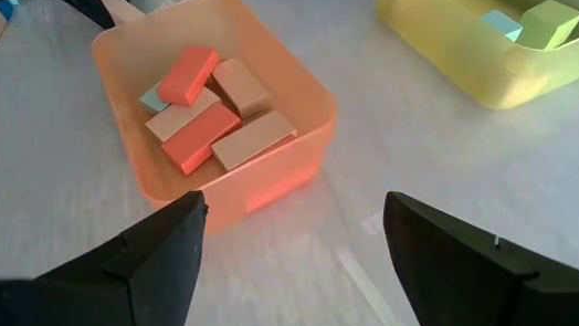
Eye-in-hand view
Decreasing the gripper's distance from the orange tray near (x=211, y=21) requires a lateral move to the left.
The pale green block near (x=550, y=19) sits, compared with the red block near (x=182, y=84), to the right in the photo.
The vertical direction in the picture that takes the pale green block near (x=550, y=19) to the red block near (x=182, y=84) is down.
